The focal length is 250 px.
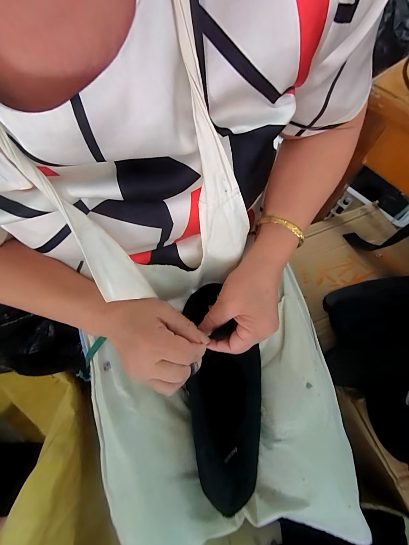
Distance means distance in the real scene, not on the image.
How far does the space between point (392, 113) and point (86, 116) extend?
0.437m

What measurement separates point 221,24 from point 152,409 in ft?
1.241

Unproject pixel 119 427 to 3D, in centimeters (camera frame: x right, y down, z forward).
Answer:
(-10.7, 19.7, 31.9)

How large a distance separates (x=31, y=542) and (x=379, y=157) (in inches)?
33.87

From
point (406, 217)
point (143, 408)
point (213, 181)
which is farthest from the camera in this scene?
point (406, 217)

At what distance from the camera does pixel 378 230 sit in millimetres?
591

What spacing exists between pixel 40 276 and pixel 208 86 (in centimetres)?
27.8

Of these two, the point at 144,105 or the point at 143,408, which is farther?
the point at 143,408

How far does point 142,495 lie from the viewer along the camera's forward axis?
0.289 metres

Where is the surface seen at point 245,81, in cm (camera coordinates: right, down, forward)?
(2.3, -10.7, 14.1)

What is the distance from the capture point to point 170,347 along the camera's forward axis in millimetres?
245

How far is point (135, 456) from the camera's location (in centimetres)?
30.7

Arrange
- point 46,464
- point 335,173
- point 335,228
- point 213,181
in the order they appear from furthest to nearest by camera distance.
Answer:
point 335,228, point 46,464, point 335,173, point 213,181

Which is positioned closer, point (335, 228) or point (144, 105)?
point (144, 105)

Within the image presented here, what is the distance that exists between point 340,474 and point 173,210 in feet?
1.157

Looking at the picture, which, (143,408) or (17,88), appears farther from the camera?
(143,408)

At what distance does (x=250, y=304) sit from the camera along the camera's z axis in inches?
10.39

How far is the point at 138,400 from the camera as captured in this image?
1.099 ft

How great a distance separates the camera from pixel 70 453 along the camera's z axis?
1.560 feet

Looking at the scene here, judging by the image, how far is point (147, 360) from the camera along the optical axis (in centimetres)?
24.4

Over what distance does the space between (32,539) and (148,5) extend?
681mm

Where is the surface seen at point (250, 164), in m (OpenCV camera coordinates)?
(0.035, -0.082, 0.191)

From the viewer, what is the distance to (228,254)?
27.5 cm
